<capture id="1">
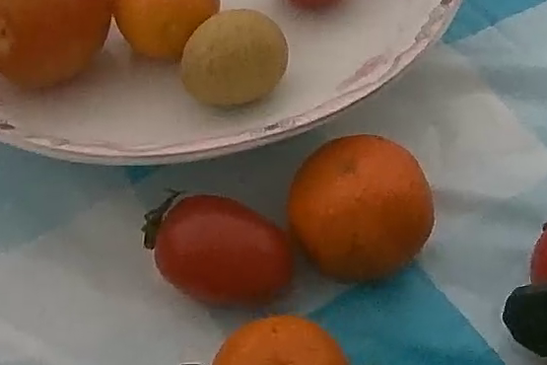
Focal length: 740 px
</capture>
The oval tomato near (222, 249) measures 0.026 m across.
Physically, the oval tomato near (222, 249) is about 0.039 m in length.
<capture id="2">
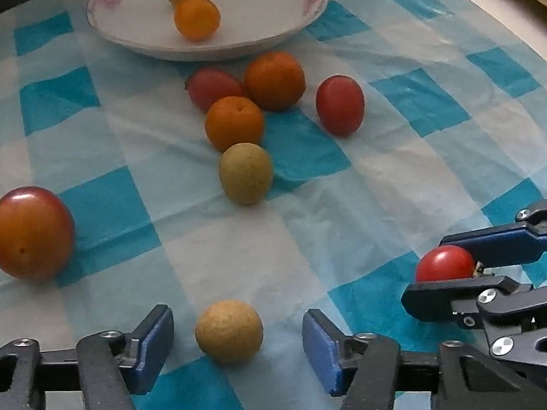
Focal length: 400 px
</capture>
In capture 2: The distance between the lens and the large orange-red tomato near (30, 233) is 0.153 m.
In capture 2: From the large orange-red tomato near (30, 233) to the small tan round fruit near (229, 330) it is 0.093 m.
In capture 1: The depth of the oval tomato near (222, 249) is 0.174 m.
